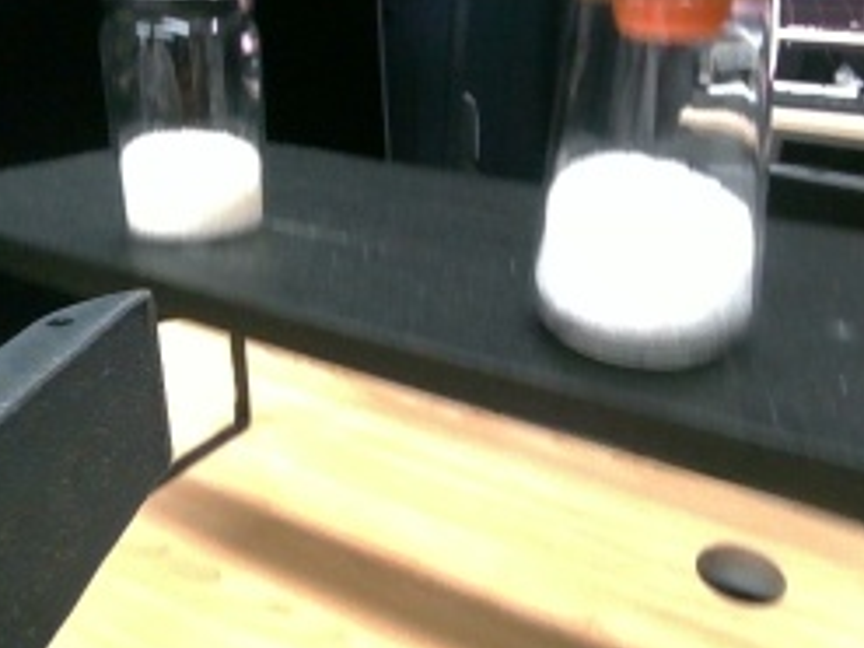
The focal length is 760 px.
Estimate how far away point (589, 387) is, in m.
0.198
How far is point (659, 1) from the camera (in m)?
0.189
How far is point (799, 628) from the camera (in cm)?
32.1
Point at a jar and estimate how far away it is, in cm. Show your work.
Pixel: (180, 40)
Opposite edges: (107, 97), (261, 88)
Apparent size = sqrt((261 - 107)^2 + (97 - 88)^2) = 154 px
Actual size ≈ 5.6 cm
Depth = focal length * actual size / apparent size = 760 * 5.6 / 154 = 27.6 cm
